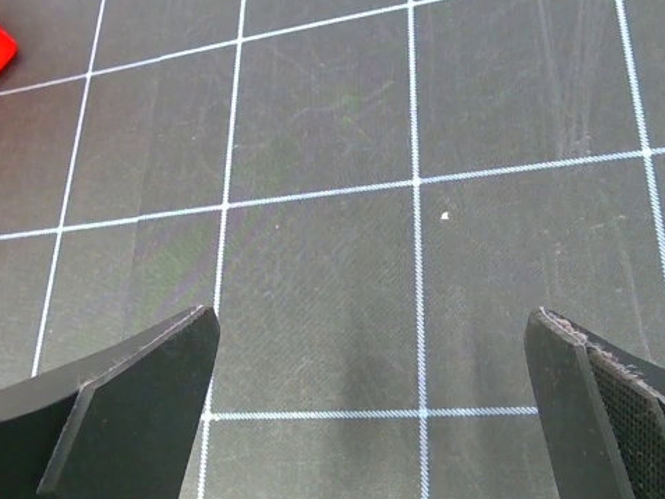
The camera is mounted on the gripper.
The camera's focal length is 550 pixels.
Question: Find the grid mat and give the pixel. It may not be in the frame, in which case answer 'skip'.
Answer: (x=516, y=95)

